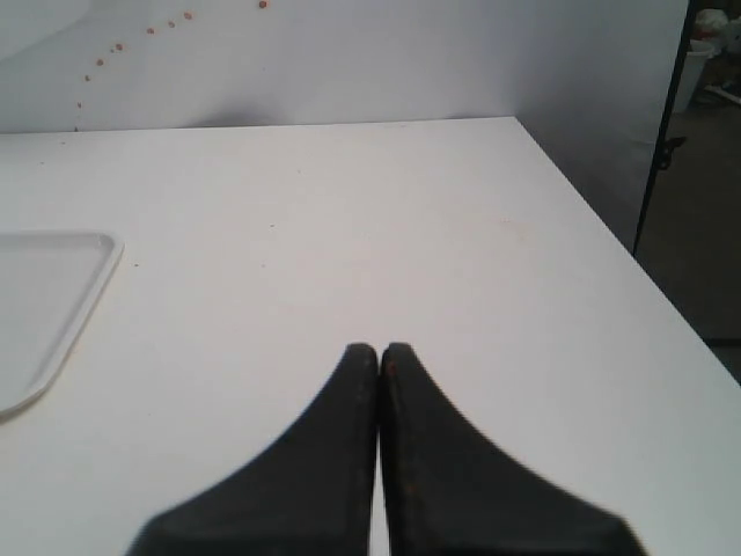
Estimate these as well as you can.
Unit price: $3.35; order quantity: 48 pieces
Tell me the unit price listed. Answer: $3.35
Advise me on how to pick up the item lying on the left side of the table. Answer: Grip the shallow tray by its raised rim and lift it slowly, keeping it level.
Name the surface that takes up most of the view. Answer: A plain white tabletop
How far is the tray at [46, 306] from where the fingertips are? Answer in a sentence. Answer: Measured at the fingertips, my distance to the tray at [46, 306] is 374 millimeters.
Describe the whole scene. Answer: A mostly empty white table fills the view, with a shallow pale tray partly visible at the left edge. Black gripper fingers reach in from the bottom, and a light-coloured panel with a curved line of small reddish-brown dots stands behind the table. On the right, past the table, there is a darker area with a pale bucket-like container near the top corner.
